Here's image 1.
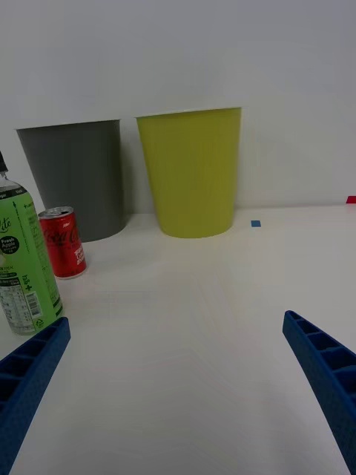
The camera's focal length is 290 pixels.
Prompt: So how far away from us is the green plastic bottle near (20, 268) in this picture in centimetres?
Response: 30.8

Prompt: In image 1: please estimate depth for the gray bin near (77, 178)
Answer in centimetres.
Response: 53.8

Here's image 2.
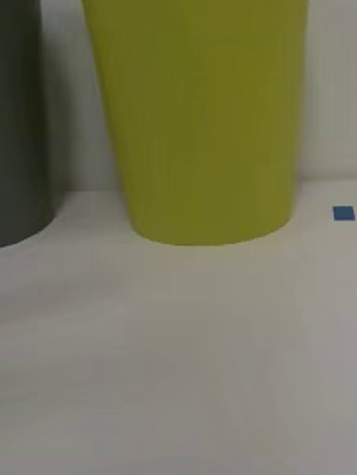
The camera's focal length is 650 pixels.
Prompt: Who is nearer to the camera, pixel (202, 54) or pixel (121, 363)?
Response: pixel (121, 363)

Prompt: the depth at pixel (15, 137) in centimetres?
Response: 58.0

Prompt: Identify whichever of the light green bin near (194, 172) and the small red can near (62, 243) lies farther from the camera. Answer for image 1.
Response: light green bin

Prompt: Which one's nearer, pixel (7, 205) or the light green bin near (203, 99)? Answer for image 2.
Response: light green bin near (203, 99)

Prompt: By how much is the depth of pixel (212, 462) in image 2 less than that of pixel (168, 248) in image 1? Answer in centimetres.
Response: 21.8

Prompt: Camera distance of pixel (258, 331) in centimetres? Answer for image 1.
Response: 31.6

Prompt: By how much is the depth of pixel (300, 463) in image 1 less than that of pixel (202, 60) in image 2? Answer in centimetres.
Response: 29.7

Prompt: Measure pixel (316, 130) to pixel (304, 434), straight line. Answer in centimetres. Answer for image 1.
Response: 59.0

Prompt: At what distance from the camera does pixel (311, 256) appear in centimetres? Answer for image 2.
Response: 53.1

